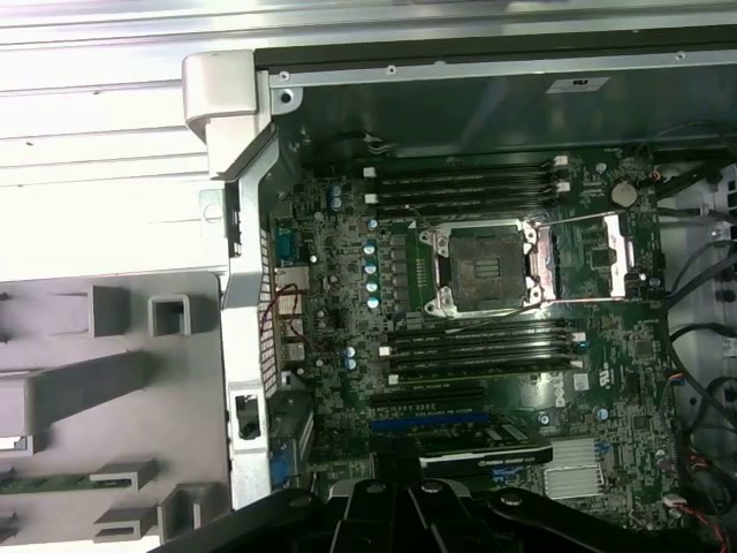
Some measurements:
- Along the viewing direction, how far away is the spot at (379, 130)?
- 30 cm
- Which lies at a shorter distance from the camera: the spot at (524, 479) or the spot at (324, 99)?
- The spot at (324, 99)
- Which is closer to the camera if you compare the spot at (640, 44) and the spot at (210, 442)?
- The spot at (640, 44)
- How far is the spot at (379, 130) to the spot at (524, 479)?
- 28 cm
